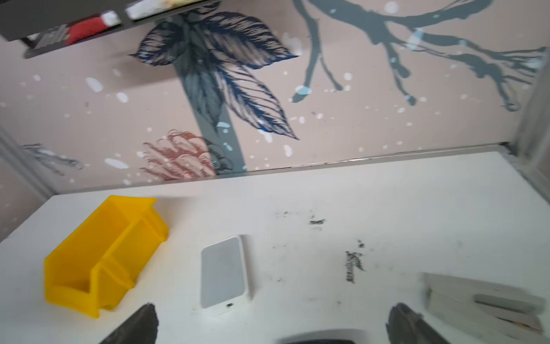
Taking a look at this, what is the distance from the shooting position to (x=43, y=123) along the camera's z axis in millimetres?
604

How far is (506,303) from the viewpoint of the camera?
24.3 centimetres

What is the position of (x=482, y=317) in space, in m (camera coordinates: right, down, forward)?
(0.212, 0.139, 0.237)

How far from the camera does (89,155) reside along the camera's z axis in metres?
0.646

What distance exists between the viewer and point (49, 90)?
0.551 metres

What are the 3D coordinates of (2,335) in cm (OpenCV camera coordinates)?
(-44.4, 24.9, 37.4)

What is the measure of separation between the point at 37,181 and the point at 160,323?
0.677 m

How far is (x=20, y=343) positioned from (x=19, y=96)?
20.24 inches

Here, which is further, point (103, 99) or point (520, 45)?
point (103, 99)

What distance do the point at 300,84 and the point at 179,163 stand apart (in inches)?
14.38

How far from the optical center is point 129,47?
0.479 meters

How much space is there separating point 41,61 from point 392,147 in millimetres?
781

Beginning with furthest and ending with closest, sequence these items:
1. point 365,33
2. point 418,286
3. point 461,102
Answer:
point 461,102 > point 365,33 > point 418,286

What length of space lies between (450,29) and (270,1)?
0.296 meters

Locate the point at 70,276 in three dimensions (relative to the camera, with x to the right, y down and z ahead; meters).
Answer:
(-0.353, 0.168, 0.400)

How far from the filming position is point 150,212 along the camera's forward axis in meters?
0.420

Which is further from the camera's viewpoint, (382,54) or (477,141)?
(477,141)

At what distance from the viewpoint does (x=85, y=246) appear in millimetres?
423

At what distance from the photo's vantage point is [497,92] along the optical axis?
42.8 cm

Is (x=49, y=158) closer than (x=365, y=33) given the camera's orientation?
No

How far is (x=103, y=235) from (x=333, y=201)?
443 millimetres

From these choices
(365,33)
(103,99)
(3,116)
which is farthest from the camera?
(3,116)

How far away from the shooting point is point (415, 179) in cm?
43.2
